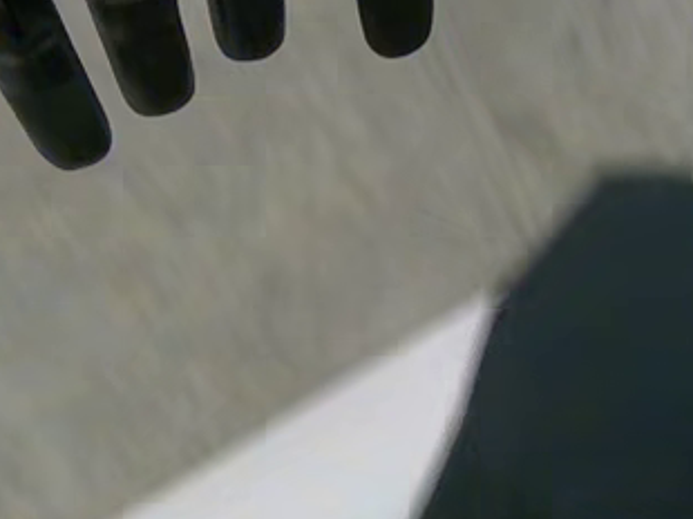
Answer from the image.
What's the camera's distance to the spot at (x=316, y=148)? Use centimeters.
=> 68.6
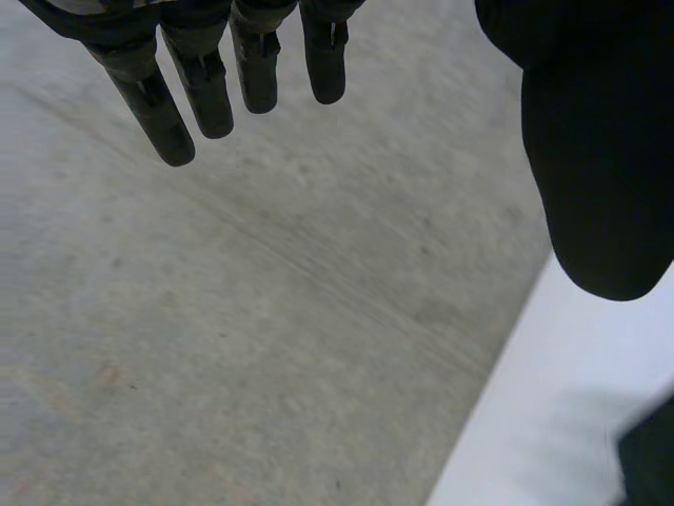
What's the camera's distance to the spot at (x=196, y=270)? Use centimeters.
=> 54.2
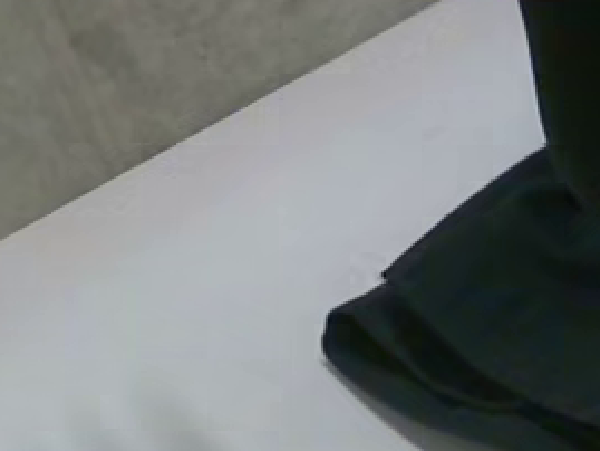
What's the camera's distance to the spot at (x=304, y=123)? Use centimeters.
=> 65.9
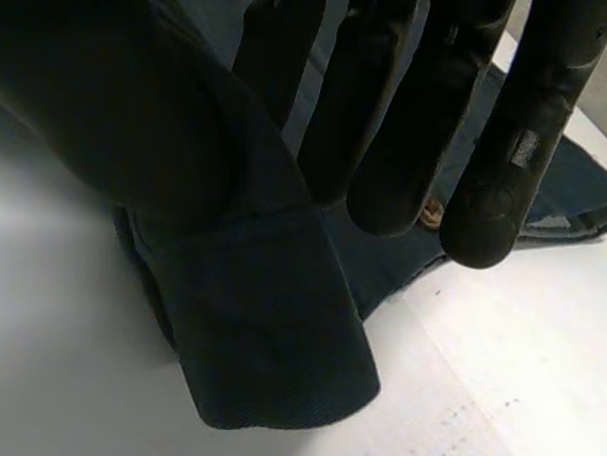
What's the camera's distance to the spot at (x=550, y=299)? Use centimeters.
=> 28.4
